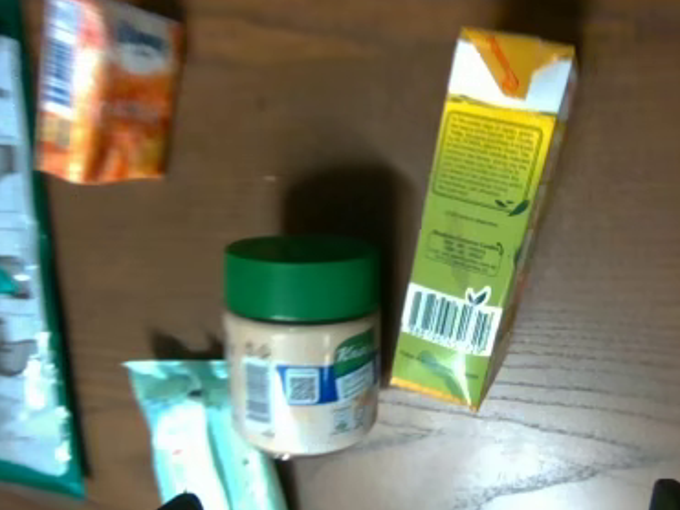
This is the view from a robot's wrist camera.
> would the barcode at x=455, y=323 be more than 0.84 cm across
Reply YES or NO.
YES
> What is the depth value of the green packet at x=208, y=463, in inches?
12 in.
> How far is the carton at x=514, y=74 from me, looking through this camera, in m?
Estimated at 0.19 m.
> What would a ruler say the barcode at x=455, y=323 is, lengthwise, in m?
Approximately 0.03 m.
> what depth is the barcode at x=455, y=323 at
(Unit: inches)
It's about 9 in away.
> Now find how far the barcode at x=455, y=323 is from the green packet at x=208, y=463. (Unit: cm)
Around 17 cm, point to point.
